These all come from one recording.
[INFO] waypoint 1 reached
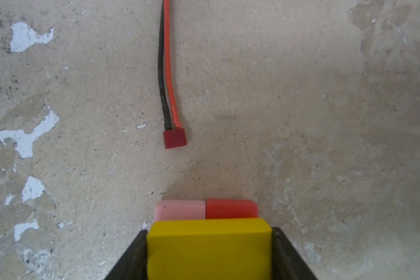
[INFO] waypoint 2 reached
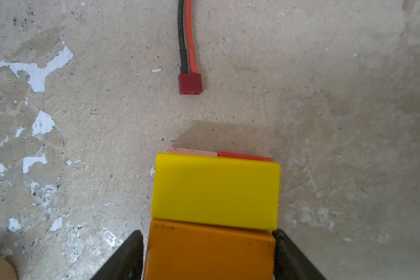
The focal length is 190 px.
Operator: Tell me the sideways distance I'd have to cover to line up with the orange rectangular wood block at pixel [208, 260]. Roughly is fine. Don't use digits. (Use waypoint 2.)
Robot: Right: two millimetres.
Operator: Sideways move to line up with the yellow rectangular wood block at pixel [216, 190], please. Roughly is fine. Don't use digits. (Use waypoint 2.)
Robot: Right: six millimetres.
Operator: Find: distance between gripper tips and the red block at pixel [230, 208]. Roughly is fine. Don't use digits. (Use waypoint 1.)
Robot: Twenty-three millimetres.
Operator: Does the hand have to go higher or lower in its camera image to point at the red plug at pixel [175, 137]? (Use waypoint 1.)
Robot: Up.
